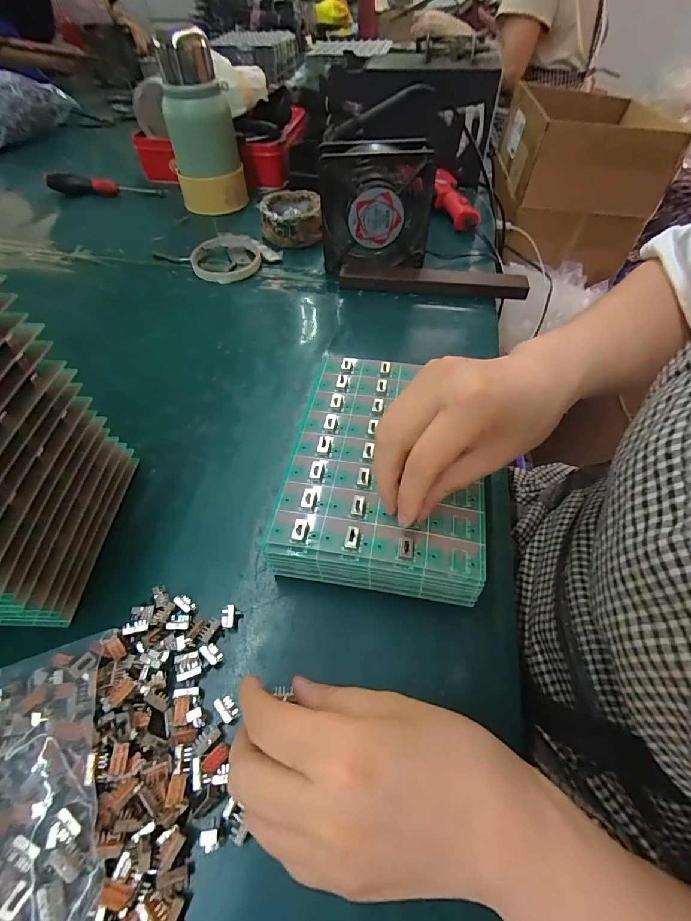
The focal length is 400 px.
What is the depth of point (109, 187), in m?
0.62
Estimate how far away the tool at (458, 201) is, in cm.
57.4
